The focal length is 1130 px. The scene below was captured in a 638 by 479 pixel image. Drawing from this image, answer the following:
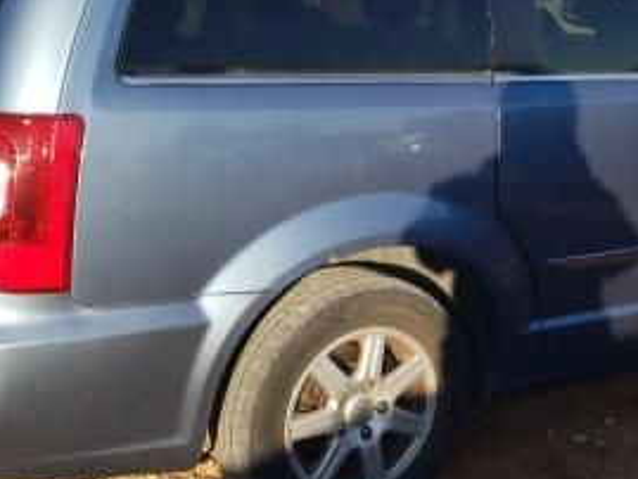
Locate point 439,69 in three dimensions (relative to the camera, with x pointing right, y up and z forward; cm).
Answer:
(33, 47, 311)

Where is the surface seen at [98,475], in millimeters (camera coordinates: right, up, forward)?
(-542, -586, 2932)

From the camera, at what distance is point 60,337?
2.71m

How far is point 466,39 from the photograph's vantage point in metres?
3.16

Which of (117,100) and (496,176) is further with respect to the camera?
(496,176)

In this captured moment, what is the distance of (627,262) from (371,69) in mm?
1075

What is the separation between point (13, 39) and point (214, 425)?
3.84ft

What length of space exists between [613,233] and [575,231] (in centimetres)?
15

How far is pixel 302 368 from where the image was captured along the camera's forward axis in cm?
302

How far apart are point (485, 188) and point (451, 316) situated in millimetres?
387

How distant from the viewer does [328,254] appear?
295cm

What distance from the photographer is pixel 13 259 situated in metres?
2.67

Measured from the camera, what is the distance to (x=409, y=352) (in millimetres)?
3212

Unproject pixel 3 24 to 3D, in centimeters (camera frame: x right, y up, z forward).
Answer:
(-72, 50, 271)

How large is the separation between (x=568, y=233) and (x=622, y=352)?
527mm

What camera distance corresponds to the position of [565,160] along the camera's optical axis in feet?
10.7

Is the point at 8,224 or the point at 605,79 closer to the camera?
the point at 8,224

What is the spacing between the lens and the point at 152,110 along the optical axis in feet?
8.88

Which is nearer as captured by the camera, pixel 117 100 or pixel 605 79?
pixel 117 100

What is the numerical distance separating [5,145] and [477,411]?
1.86m

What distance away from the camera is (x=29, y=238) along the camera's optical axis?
2657 millimetres
